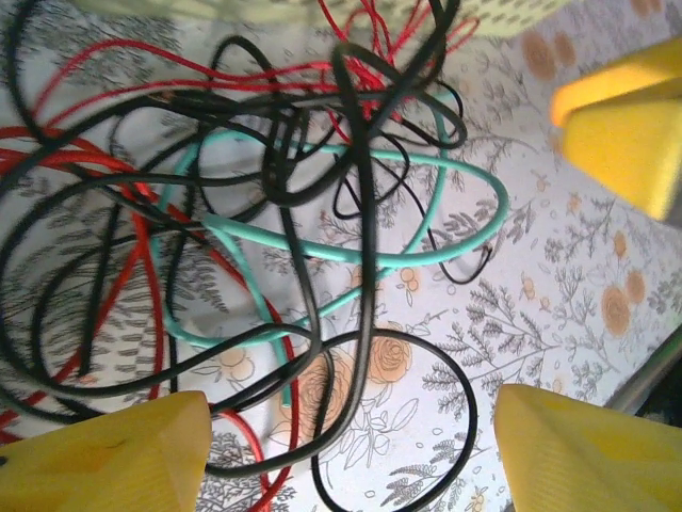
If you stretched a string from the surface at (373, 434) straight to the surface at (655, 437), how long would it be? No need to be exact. About 14 cm.
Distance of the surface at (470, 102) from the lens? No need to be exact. About 26 cm.
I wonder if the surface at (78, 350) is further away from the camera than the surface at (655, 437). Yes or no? Yes.
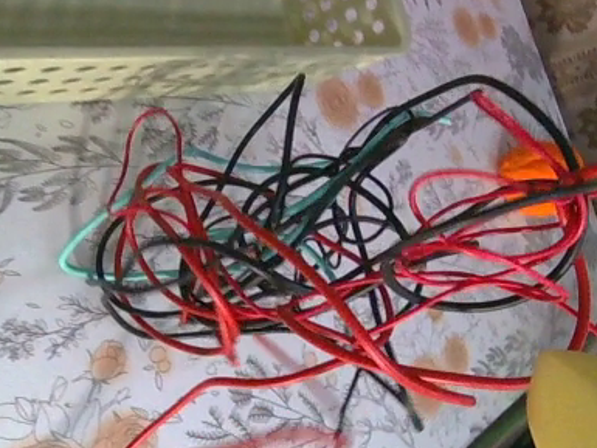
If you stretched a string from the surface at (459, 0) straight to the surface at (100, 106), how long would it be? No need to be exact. About 40 cm.
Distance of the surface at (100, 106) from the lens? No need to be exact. About 30 cm.
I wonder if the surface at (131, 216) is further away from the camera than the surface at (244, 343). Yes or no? No.
